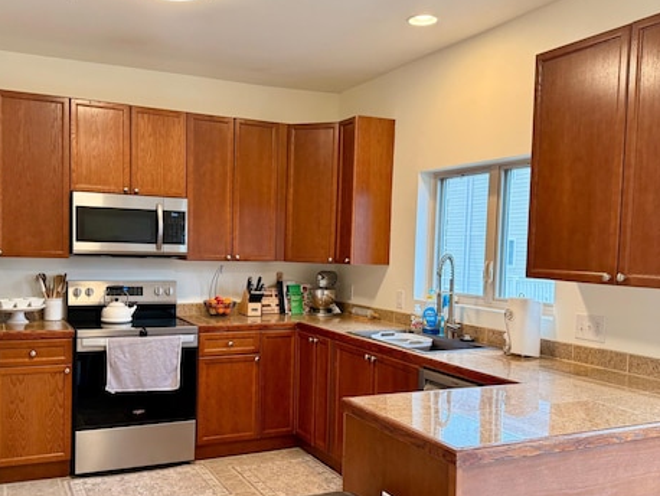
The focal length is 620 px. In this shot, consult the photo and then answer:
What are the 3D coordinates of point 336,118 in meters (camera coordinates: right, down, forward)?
(0.05, -1.03, 5.06)

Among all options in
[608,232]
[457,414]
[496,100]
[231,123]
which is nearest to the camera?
[457,414]

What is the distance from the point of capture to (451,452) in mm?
1491

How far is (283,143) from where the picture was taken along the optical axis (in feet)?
14.7

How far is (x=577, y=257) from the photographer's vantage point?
8.27 feet

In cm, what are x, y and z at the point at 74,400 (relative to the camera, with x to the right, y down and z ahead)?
(-150, 89, 349)

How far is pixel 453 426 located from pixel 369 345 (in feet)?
5.77

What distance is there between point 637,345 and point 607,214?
625mm

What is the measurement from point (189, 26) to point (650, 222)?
2526 mm

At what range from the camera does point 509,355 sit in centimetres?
303

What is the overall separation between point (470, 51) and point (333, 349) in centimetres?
191

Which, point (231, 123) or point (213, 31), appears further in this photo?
point (231, 123)

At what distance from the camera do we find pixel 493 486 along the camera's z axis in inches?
61.4

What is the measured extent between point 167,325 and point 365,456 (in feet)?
7.67

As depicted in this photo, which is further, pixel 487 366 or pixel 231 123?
pixel 231 123

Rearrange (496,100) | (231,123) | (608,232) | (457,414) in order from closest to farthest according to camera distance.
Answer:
(457,414), (608,232), (496,100), (231,123)

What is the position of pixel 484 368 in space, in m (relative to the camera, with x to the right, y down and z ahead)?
(0.66, 0.52, 2.68)

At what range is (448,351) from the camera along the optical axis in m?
3.16

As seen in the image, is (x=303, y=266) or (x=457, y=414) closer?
(x=457, y=414)

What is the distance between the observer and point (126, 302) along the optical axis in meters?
4.08

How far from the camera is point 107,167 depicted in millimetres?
3856

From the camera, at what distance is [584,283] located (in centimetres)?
261

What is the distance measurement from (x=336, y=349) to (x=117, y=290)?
153 centimetres
